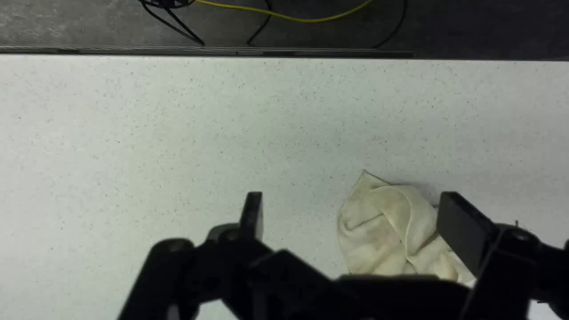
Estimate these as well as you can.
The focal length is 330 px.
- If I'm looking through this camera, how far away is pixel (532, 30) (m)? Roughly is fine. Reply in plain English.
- The distance from the camera to pixel (532, 30) is 1.15 m.
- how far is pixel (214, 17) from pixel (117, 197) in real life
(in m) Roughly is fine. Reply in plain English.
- The 3D distance between pixel (117, 197) and pixel (214, 17) comes to 0.88 m.
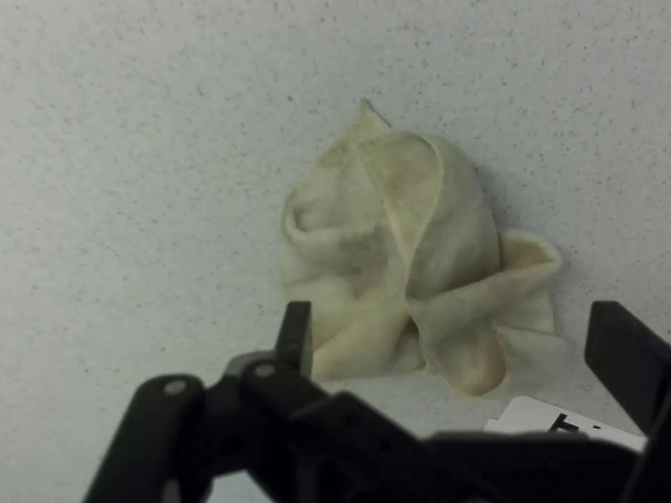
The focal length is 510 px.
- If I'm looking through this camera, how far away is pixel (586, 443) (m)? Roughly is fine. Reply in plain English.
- The distance from the camera to pixel (586, 443) is 0.09 m.
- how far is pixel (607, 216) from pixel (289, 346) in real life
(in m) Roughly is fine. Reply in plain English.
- The 3D distance between pixel (289, 346) and pixel (607, 216) comes to 0.26 m.
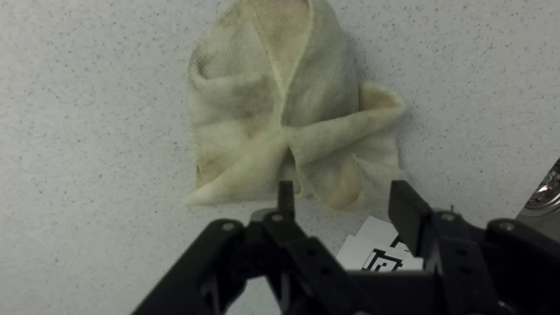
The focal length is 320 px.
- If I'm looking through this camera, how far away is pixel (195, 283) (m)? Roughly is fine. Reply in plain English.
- The distance from the camera to pixel (195, 283) is 0.09 m.
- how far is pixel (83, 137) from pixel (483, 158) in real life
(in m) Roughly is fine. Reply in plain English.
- The 3D distance between pixel (483, 158) and pixel (83, 137) comes to 0.35 m.
